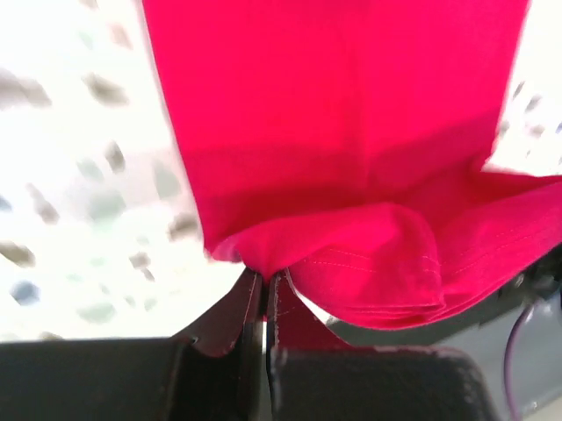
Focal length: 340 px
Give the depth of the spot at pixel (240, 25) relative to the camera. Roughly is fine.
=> Approximately 0.16 m.
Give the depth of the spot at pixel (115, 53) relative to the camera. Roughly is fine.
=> Approximately 0.15 m.
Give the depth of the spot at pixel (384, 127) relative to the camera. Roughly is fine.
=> Approximately 0.21 m.
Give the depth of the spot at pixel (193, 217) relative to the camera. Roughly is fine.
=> Approximately 0.20 m.
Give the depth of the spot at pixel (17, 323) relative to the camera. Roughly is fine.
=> Approximately 0.19 m.
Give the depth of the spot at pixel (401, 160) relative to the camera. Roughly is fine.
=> Approximately 0.23 m.
